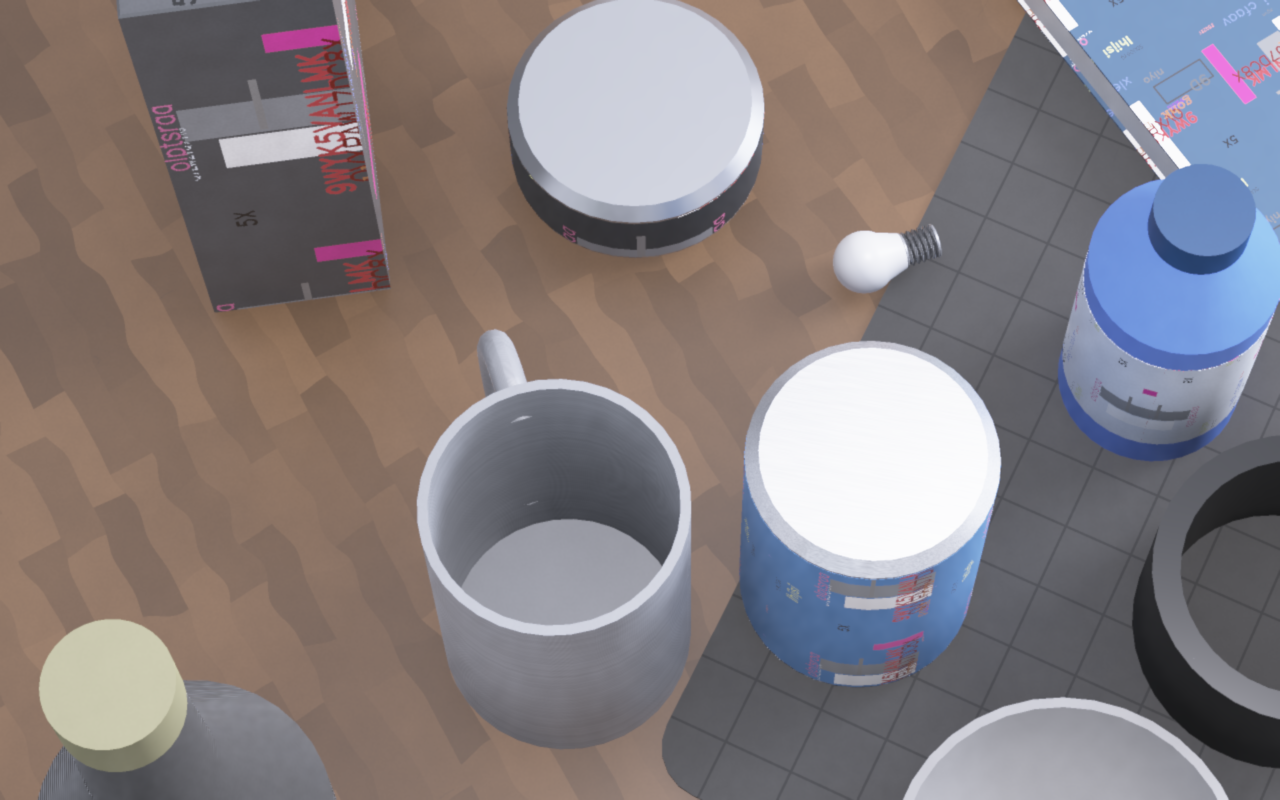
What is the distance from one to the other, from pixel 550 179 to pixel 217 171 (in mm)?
122

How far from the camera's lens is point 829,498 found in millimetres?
921

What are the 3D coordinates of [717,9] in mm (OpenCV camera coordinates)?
(27, -135, 1111)

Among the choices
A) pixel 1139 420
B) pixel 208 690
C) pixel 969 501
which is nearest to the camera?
pixel 208 690

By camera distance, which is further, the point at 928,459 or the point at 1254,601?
the point at 1254,601

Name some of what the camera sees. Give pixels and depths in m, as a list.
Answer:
- bottle (1169, 314): 0.957 m
- can (865, 511): 0.920 m

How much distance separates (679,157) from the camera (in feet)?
3.444

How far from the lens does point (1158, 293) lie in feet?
3.133

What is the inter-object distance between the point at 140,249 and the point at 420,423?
0.115m

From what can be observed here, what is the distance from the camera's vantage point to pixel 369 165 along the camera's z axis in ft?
3.356

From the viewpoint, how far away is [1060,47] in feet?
3.612

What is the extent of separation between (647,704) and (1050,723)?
0.124 meters

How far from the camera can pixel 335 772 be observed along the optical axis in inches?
39.65

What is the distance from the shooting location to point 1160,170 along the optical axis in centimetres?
108.1

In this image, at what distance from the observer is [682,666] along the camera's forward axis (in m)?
1.012

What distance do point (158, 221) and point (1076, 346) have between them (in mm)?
311

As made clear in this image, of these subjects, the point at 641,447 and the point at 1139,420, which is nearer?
the point at 641,447

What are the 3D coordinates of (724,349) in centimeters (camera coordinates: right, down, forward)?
(2.8, -1.7, 106.1)
